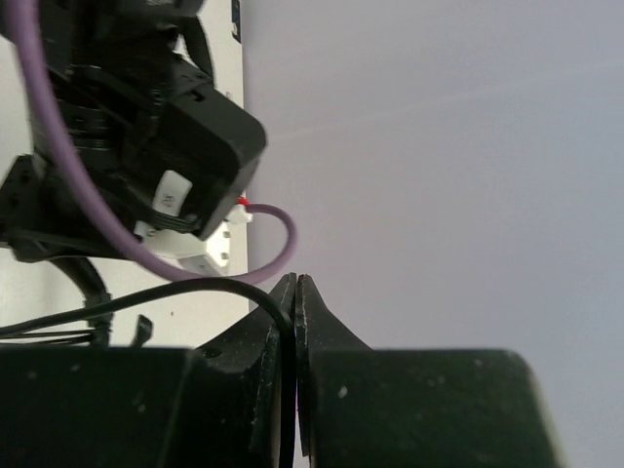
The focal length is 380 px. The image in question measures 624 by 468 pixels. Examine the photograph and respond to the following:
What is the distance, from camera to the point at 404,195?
71.1 cm

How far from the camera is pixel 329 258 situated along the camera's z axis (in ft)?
2.501

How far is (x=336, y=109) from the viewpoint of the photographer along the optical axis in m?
0.779

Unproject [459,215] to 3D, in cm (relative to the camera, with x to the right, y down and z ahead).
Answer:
(25.9, -4.2, 66.9)

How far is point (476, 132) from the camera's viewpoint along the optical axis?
669 mm

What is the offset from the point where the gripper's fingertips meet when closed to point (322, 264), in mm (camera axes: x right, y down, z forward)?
(26, 33, 618)

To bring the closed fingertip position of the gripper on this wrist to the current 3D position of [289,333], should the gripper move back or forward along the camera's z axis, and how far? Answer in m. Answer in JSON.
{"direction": "back", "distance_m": 0.058}

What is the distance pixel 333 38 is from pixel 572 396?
781mm

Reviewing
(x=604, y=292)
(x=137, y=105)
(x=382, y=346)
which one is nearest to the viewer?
(x=137, y=105)

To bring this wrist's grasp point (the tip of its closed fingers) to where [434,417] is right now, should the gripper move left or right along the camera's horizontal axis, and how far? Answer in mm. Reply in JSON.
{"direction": "right", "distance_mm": 17}

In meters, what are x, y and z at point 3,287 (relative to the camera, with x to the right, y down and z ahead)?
(-0.328, 0.050, 0.401)

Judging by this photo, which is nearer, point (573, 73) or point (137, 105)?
point (137, 105)

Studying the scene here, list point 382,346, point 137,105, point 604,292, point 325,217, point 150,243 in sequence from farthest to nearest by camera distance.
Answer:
point 325,217 → point 382,346 → point 604,292 → point 150,243 → point 137,105

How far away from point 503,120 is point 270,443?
0.717 metres

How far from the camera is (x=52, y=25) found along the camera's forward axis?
0.150 m

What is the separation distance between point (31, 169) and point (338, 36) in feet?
2.276

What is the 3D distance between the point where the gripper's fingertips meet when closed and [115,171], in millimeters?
125

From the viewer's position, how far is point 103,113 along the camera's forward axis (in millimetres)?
188

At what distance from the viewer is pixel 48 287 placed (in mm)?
442

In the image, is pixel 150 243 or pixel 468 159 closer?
pixel 150 243

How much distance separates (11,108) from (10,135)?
0.031m

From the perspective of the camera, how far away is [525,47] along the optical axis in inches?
25.46

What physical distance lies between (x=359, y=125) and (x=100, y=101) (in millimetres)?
627

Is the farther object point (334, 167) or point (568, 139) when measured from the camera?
point (334, 167)

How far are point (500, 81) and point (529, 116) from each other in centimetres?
8.1

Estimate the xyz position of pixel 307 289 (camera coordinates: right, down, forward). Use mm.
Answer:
(-2, 16, 124)

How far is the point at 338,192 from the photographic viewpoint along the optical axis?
765 millimetres
